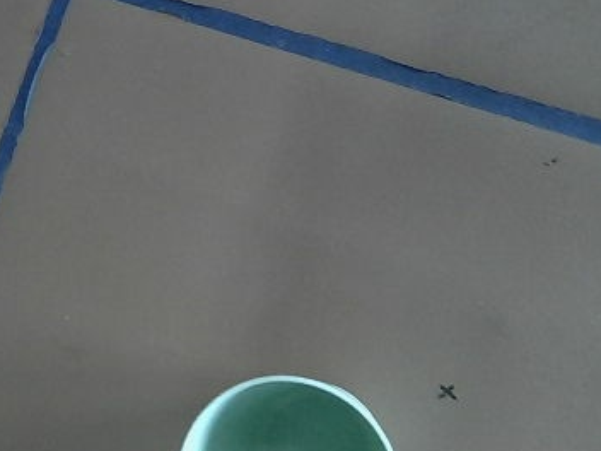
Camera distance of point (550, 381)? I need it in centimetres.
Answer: 33.4 centimetres
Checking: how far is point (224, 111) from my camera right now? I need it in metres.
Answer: 0.366 metres
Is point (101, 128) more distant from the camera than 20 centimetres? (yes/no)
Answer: Yes
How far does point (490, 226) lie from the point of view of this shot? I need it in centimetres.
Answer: 34.4 centimetres
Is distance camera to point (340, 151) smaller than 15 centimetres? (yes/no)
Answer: No
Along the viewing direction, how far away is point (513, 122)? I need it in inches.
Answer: 13.7 inches
